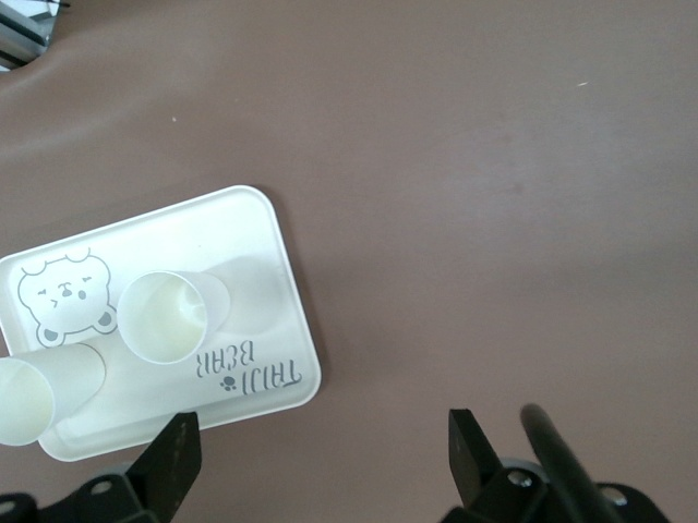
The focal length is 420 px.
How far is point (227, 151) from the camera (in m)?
0.41
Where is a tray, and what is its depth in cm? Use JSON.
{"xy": [61, 288], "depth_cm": 43.4}
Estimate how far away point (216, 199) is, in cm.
41.1
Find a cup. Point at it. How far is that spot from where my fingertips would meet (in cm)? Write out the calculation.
Where the fingertips would meet: pixel (323, 416), depth ≈ 16.4 cm
Cup: pixel (170, 311), depth ≈ 40.5 cm
Forward = object depth − fingertip depth = 40.5 − 16.4 = 24.1 cm
Right of the fingertips ≈ -16.4 cm
Down from the fingertips ≈ -1.4 cm
Straight-line distance = √(forward² + right² + down²) = √(24.1² + (-16.4)² + (-1.4)²) = 29.2 cm
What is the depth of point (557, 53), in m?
0.38
